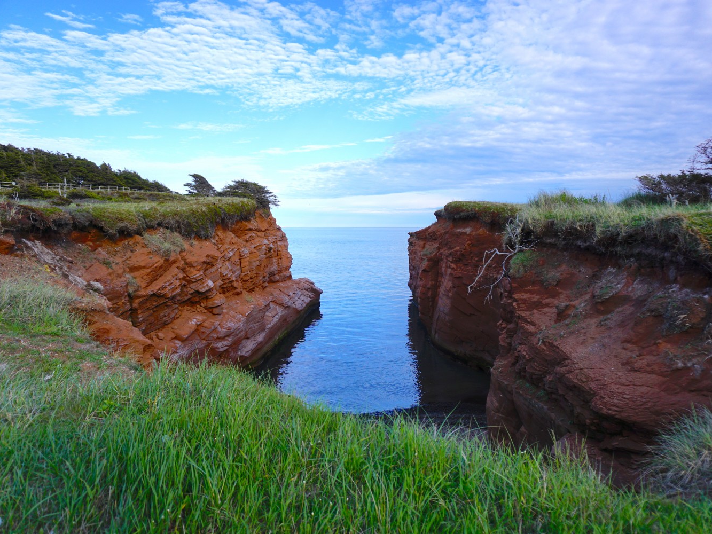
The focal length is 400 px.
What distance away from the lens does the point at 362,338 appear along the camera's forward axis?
2131 centimetres

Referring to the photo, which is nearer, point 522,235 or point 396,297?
point 522,235

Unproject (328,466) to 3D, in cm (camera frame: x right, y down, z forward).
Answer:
(-20, 152, 302)

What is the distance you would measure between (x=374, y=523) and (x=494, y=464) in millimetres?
1174

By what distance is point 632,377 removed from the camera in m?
5.56

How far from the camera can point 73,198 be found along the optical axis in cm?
2588

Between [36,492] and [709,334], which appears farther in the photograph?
[709,334]

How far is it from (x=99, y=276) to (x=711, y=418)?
1329cm

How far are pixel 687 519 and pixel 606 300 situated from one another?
5238mm

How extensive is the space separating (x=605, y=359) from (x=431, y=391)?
9.10 meters

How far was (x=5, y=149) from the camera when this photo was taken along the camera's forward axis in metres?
42.4

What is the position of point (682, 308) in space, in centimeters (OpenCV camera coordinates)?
(469, 59, 561)

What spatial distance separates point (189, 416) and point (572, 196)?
11472mm

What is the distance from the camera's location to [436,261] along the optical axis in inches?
763

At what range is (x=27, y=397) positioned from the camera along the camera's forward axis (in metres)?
3.60

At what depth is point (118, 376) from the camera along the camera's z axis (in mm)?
4322

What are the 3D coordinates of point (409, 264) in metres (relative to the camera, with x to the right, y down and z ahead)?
(3.96, -0.17, 28.72)

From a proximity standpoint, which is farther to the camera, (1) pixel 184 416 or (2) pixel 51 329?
(2) pixel 51 329

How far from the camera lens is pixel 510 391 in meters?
8.24

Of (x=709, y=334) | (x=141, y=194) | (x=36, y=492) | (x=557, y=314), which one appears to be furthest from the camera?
(x=141, y=194)

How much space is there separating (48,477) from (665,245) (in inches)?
325

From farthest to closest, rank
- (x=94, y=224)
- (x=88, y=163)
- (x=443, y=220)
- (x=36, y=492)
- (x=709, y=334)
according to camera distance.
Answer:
(x=88, y=163)
(x=443, y=220)
(x=94, y=224)
(x=709, y=334)
(x=36, y=492)

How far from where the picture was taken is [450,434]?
12.7 ft
